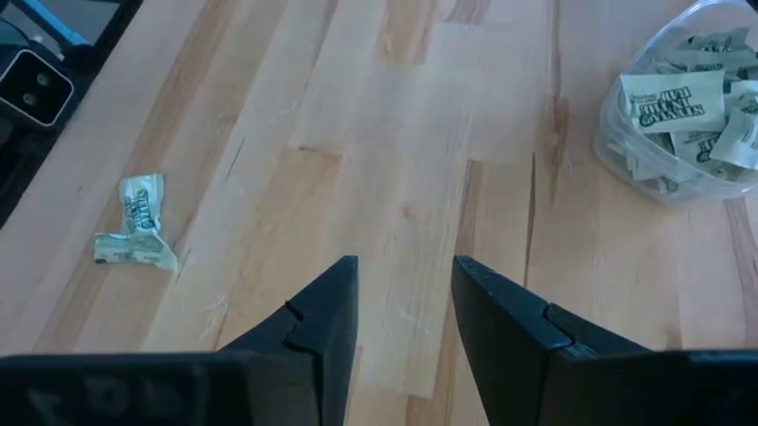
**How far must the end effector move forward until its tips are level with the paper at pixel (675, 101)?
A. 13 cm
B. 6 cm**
A. 13 cm

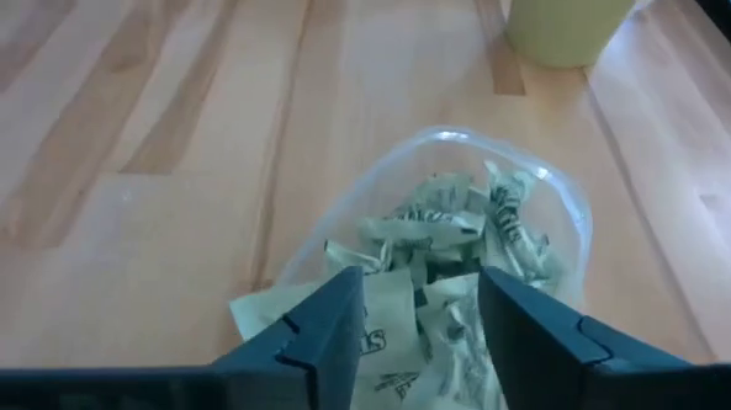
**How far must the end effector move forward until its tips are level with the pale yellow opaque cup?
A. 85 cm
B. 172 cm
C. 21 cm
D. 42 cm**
C. 21 cm

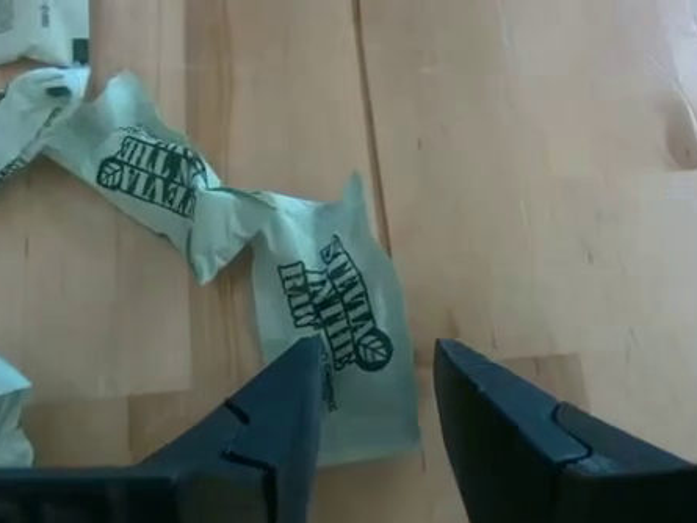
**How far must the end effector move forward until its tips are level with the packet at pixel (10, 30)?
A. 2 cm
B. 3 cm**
B. 3 cm

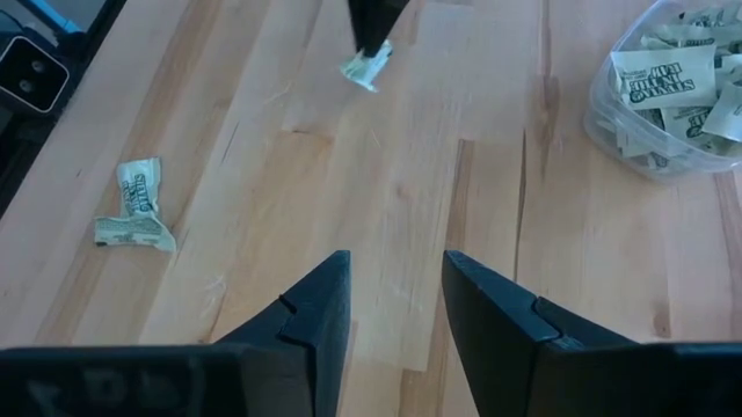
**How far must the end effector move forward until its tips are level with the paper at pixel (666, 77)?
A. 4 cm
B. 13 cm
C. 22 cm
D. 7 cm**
B. 13 cm

